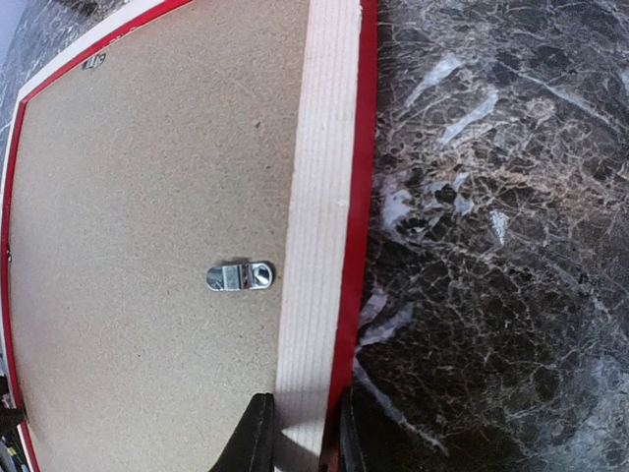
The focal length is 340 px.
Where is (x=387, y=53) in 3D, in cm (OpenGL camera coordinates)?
(2.6, 5.9, -9.5)

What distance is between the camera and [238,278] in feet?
0.34

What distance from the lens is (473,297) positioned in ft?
0.27

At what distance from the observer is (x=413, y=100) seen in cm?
9.2

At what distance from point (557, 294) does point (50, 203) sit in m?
0.26

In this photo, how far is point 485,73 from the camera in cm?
8.2

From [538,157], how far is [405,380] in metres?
0.07

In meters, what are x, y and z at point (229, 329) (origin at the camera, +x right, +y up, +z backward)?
(-0.025, -0.031, -0.107)

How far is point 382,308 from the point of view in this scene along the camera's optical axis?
0.311 feet

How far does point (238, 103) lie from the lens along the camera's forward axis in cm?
11.0

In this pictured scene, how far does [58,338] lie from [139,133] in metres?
0.14

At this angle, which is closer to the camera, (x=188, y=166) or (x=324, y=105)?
(x=324, y=105)

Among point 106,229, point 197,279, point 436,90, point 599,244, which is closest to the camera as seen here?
point 599,244

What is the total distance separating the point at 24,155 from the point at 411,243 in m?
0.30

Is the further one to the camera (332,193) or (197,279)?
(197,279)

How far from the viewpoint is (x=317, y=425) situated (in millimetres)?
81

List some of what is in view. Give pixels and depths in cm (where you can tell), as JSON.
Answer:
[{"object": "small metal hanger", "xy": [241, 276]}, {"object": "backing board", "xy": [147, 197], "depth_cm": 12.8}, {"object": "rail", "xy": [319, 197], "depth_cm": 8.5}]

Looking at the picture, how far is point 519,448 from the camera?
0.07 meters
